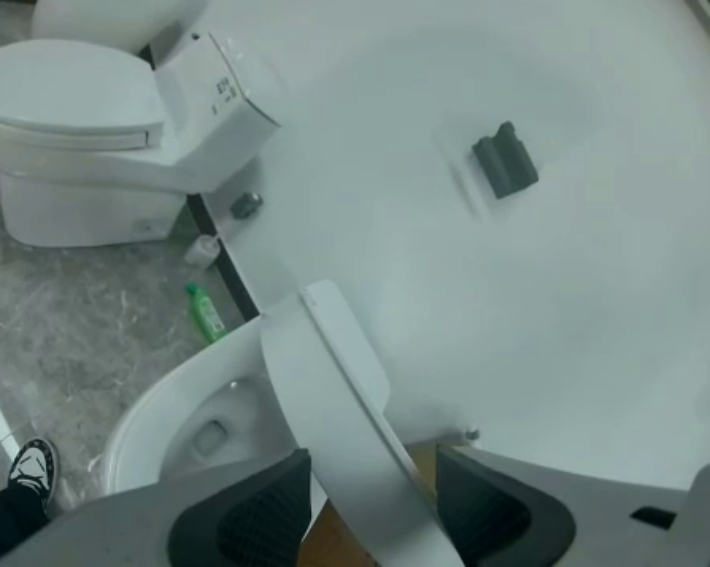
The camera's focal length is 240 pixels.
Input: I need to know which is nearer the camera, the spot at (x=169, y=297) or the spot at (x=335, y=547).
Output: The spot at (x=335, y=547).
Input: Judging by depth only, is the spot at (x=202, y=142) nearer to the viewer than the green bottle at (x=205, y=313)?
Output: Yes.
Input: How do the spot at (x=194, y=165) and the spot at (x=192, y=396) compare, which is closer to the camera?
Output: The spot at (x=192, y=396).
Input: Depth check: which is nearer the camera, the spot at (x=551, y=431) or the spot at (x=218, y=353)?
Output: The spot at (x=218, y=353).
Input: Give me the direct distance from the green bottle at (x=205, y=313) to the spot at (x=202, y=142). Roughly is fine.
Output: 541 millimetres.
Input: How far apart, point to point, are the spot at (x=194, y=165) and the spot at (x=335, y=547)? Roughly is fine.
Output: 1137 millimetres.
